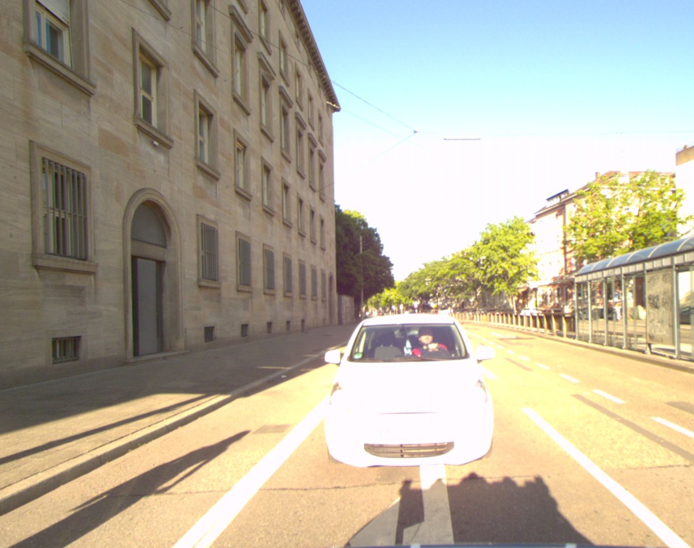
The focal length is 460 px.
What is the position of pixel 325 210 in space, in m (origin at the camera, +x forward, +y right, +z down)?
(38.25, -1.37, -4.98)

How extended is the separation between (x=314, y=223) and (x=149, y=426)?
93.3ft

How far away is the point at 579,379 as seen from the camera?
9.20 metres

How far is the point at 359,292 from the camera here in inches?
2309

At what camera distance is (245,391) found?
9666mm

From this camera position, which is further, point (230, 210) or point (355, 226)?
point (355, 226)

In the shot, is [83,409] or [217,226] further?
[217,226]

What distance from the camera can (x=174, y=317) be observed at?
1504 cm

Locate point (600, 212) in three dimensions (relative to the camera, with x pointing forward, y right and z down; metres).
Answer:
(38.31, 22.53, -5.49)

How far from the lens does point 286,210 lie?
2815 cm

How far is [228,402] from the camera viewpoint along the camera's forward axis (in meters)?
8.66

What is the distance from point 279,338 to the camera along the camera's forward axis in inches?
963

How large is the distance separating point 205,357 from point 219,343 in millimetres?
2082

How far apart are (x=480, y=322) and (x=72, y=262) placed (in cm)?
3332

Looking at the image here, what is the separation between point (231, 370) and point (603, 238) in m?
36.7

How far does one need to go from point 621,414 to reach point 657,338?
5.90 metres

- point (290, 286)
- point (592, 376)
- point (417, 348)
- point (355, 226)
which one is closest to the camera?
point (417, 348)

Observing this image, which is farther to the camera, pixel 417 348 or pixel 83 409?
pixel 83 409

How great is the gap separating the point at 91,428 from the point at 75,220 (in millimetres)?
5836

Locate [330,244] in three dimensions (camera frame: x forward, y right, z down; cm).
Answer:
(3961, -103, -237)

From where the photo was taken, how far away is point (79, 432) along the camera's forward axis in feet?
21.9

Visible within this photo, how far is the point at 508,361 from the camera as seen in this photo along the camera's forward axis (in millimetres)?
12784

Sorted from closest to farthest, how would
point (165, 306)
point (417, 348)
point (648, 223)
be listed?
point (417, 348) → point (165, 306) → point (648, 223)
